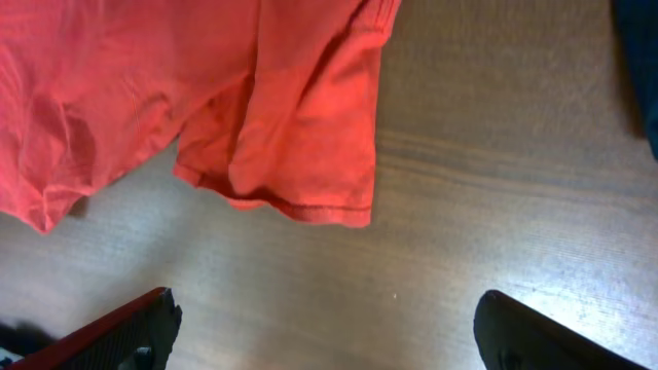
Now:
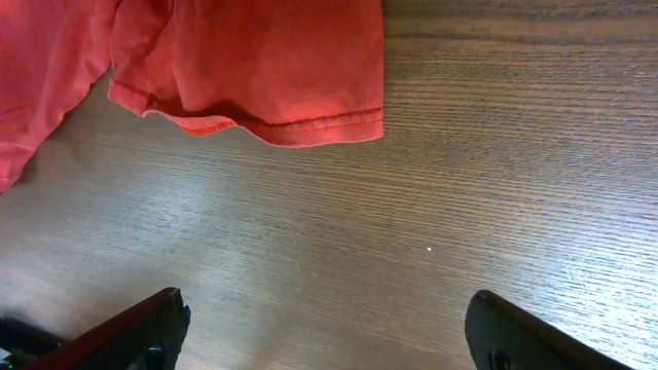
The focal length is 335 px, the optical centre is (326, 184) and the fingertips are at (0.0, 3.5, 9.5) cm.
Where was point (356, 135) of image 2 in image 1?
[352, 221]
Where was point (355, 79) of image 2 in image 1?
[355, 187]
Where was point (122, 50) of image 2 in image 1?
[189, 144]
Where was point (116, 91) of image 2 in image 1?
[179, 170]
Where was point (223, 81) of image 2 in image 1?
[265, 177]
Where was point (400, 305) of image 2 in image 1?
[372, 332]
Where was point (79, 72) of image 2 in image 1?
[143, 147]
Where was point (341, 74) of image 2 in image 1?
[346, 182]
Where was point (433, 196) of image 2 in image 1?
[399, 263]
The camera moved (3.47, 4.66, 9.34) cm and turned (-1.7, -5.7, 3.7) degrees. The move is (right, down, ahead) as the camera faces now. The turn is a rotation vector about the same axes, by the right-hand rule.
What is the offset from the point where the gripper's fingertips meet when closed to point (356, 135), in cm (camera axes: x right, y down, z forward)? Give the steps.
Same point in image 1: (352, 221)
Lens distortion: small
Corrected for the turn = (352, 221) rotated by (1.7, 5.7, -3.7) degrees = (388, 209)
Parallax in y = 209 − 135 = 74 px
Pixels from centre = 209 − 184 = 25 px
Depth = (focal length × move down − pixels from centre × move ahead) / parallax = (335 × 4.66 − 25 × 9.34) / 74 = (1561.1 − 233.5) / 74 = 1327.6 / 74 = 17.9 cm
Right of the camera = (x − centre x) × depth / focal length = (356 − 326) × 17.9 / 335 = 1.6 cm
Down from the camera = (y − centre y) × depth / focal length = (135 − 184) × 17.9 / 335 = -2.6 cm
Offset = (right, down, depth) − fingertips = (1.6, -2.6, 17.9) − (0.0, 3.5, 9.5) = (1.6, -6.1, 8.4) cm
Would the fingertips close on that exact spot? no
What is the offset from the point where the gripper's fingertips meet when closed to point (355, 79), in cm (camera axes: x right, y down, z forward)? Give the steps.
Same point in image 1: (355, 187)
Lens distortion: small
Corrected for the turn = (355, 187) rotated by (1.7, 5.7, -3.7) degrees = (389, 174)
Parallax in y = 174 − 79 = 95 px
Pixels from centre = 174 − 184 = -10 px
Depth = (focal length × move down − pixels from centre × move ahead) / parallax = (335 × 4.66 − (-10) × 9.34) / 95 = (1561.1 − (-93.4)) / 95 = 1654.5 / 95 = 17.4 cm
Right of the camera = (x − centre x) × depth / focal length = (355 − 326) × 17.4 / 335 = 1.5 cm
Down from the camera = (y − centre y) × depth / focal length = (79 − 184) × 17.4 / 335 = -5.5 cm
Offset = (right, down, depth) − fingertips = (1.5, -5.5, 17.4) − (0.0, 3.5, 9.5) = (1.5, -9.0, 7.9) cm
Would the fingertips close on that exact spot? no
